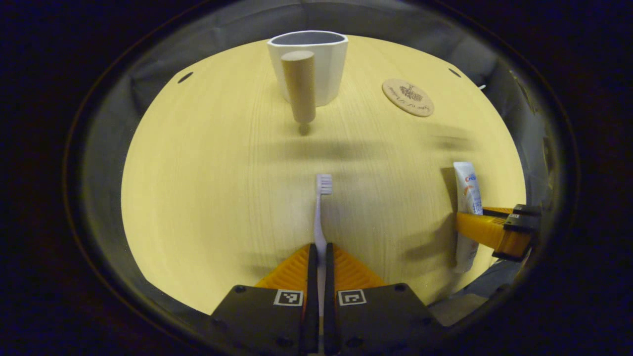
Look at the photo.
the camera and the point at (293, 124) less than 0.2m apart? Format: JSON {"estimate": true}
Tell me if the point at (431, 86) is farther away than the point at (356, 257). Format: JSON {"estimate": true}
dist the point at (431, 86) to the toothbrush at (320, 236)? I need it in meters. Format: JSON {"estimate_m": 0.341}
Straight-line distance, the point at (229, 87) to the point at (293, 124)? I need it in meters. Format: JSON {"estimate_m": 0.149}
